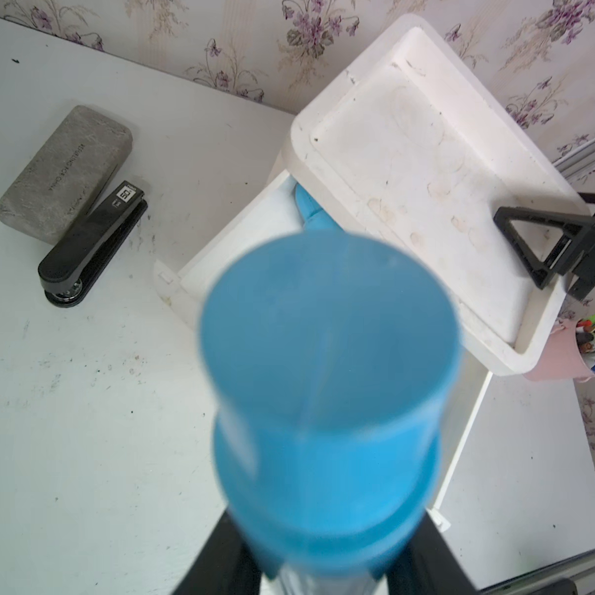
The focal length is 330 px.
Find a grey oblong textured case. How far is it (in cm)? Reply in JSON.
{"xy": [56, 189], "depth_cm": 36.4}
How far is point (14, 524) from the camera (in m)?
0.305
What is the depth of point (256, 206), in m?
0.247
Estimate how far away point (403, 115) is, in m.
0.315
